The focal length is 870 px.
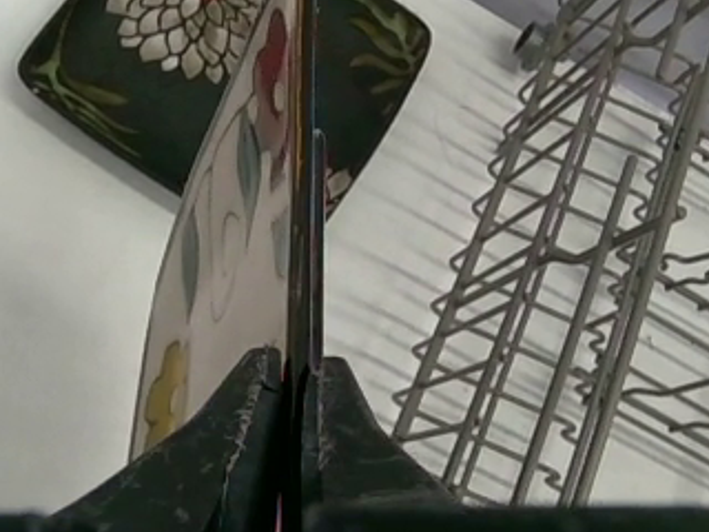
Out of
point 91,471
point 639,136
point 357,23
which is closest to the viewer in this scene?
point 91,471

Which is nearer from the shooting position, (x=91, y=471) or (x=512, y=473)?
(x=91, y=471)

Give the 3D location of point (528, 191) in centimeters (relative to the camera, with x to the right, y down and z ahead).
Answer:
(11.1, -4.8, 56.3)

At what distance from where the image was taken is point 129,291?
475 millimetres

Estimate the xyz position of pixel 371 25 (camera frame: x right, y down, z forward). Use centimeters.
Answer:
(1.0, -15.3, 55.6)

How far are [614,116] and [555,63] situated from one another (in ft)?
0.202

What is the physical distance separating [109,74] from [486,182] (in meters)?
0.245

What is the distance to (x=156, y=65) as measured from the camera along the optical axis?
510mm

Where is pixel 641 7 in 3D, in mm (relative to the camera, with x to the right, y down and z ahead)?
(187, -169, 574)

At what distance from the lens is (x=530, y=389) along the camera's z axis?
0.529 m

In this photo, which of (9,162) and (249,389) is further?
(9,162)

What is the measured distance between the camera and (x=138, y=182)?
49.5cm

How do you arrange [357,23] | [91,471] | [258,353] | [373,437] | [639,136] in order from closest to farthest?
[373,437] < [258,353] < [91,471] < [357,23] < [639,136]

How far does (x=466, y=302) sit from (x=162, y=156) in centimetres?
19.4

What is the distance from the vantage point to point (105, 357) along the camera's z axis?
0.461 meters

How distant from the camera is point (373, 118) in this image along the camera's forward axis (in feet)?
1.770

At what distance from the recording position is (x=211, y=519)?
0.250 ft

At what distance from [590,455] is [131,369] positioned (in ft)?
0.897

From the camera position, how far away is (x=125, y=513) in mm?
78

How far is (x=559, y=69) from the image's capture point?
1.955 ft

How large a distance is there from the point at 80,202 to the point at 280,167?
33.5 centimetres

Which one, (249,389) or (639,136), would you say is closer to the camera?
(249,389)

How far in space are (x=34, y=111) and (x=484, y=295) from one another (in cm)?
28.5
